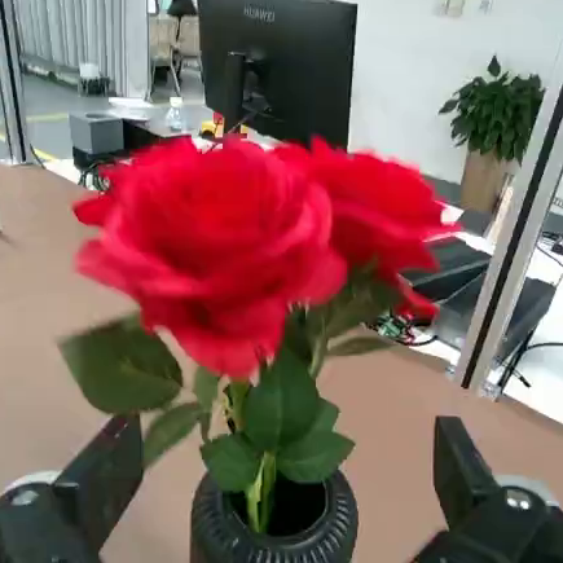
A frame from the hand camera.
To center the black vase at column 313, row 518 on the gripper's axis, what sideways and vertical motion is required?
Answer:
Shift 0.5 centimeters right and 9.2 centimeters down.
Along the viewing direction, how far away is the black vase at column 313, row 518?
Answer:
Somewhere near 25.3 centimeters.
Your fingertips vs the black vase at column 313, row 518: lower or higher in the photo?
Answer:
In the photo, the fingertips appear higher than the black vase at column 313, row 518.
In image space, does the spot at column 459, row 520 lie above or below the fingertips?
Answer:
The spot at column 459, row 520 appears below the fingertips in the 2D image.
